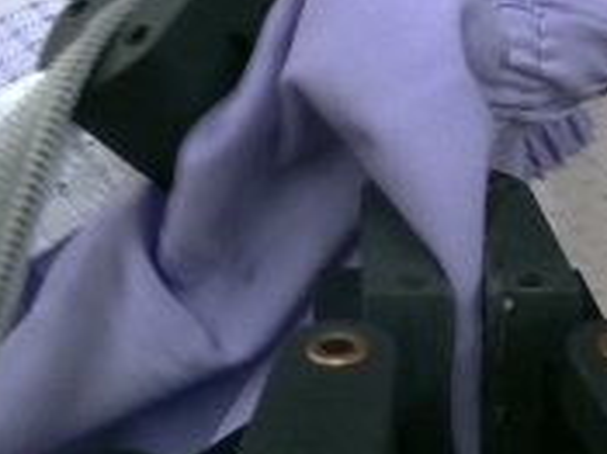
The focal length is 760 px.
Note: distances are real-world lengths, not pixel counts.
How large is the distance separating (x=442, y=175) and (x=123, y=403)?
61mm

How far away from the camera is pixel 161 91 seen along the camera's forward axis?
0.321ft

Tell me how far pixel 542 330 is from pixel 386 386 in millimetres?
20

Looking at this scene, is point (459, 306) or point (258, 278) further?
point (258, 278)

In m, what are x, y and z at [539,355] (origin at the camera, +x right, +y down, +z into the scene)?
(0.024, 0.013, 0.076)

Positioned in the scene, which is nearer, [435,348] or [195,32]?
[435,348]

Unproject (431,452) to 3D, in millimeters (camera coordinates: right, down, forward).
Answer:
(13, 23, 78)

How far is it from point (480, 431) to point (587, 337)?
0.058 feet

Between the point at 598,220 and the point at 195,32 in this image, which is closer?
the point at 195,32

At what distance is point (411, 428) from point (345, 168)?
39 millimetres

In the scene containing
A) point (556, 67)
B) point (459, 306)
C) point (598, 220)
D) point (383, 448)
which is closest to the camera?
point (383, 448)

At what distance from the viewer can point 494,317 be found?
0.253 feet

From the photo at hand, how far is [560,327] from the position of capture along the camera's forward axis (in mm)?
76

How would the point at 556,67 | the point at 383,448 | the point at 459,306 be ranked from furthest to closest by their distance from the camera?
the point at 556,67 > the point at 459,306 > the point at 383,448

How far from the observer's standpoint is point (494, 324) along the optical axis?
0.077 m

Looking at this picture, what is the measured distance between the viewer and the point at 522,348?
7.6 cm

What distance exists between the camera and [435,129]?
0.287 feet

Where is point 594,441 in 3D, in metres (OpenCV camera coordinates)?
(0.025, 0.018, 0.063)

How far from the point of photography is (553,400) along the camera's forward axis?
0.247ft

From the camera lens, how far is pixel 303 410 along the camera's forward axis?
6.4 cm

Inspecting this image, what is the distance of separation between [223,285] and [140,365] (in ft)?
0.058

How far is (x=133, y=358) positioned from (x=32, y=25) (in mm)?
183

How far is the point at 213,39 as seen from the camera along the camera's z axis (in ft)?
0.318
